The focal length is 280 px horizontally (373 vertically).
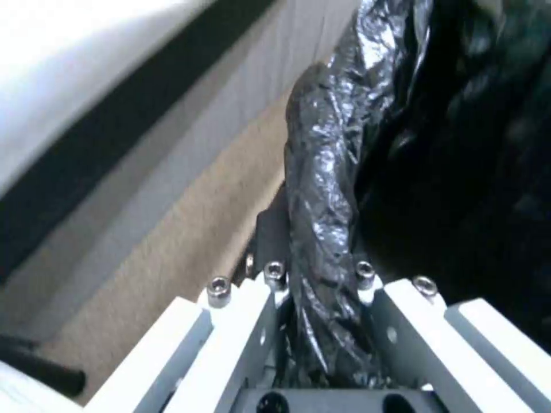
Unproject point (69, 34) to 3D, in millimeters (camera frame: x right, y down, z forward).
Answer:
(-95, -60, 129)

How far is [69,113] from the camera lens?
153 millimetres

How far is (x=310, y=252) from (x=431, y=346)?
0.043 metres

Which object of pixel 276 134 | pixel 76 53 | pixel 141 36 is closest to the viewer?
pixel 76 53

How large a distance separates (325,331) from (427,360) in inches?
1.20

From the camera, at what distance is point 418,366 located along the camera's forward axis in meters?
0.074

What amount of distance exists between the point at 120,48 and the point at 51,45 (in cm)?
3.4

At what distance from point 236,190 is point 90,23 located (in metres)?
0.374

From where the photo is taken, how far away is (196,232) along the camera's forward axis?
476 millimetres

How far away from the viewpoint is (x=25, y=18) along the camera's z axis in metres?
0.115

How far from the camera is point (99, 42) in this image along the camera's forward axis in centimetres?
14.2

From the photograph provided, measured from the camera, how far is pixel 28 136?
5.44 inches

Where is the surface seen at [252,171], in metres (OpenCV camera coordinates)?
(-0.040, -0.046, 0.517)

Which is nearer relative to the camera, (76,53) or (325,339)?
(325,339)

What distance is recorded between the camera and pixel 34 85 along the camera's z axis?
127 mm

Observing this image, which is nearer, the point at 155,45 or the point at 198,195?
the point at 155,45

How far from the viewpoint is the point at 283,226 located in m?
0.119

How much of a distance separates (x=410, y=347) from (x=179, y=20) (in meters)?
0.193

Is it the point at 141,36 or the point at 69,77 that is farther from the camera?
the point at 141,36

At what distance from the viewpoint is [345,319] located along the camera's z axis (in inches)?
3.59

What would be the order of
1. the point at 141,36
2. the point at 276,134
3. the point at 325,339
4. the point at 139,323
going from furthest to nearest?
the point at 276,134 > the point at 139,323 > the point at 141,36 > the point at 325,339

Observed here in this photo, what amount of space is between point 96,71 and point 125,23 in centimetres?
2.5

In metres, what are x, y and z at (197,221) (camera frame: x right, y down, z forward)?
(-0.133, 0.022, 0.483)
